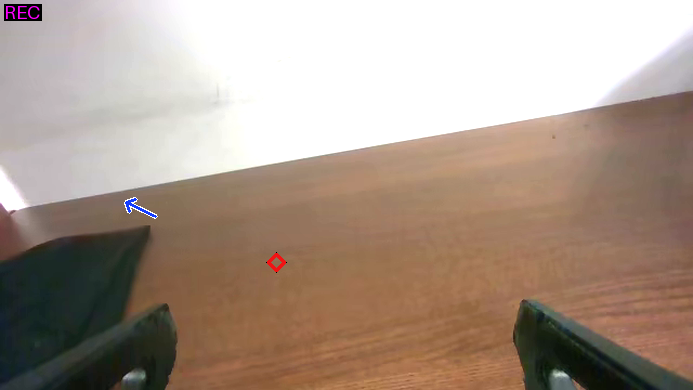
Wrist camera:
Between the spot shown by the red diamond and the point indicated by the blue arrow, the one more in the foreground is the spot shown by the red diamond.
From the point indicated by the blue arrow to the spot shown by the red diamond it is 0.353 metres.
